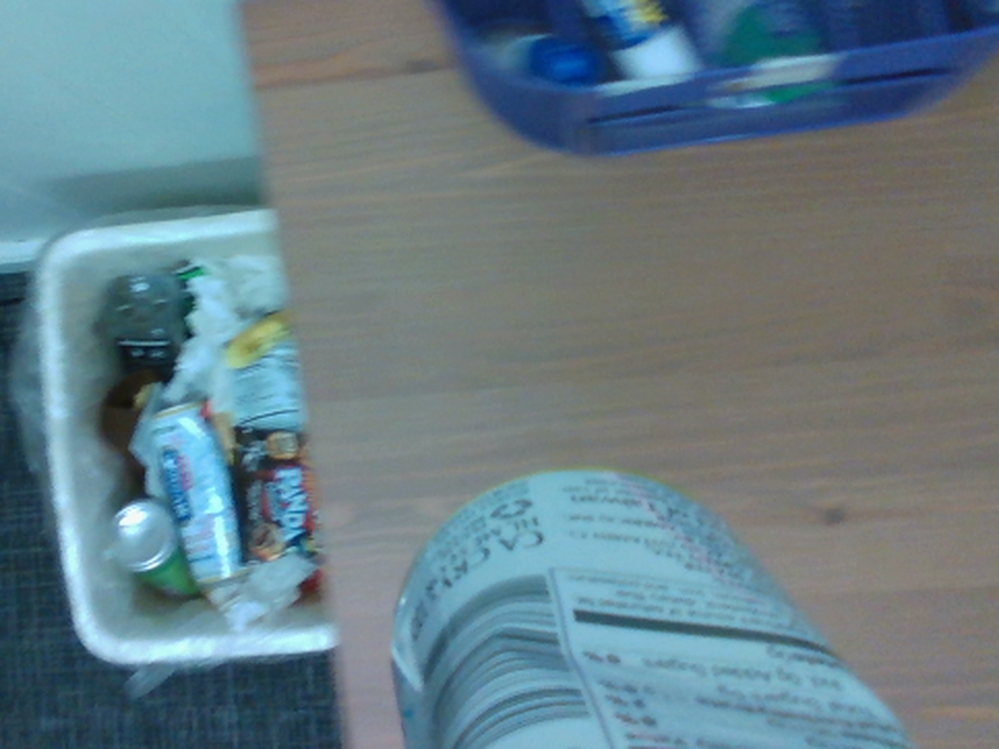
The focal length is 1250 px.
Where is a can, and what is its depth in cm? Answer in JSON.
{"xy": [145, 547], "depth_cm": 107.0}
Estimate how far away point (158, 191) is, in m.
1.183
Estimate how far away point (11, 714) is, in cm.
139.5
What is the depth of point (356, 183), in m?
0.543
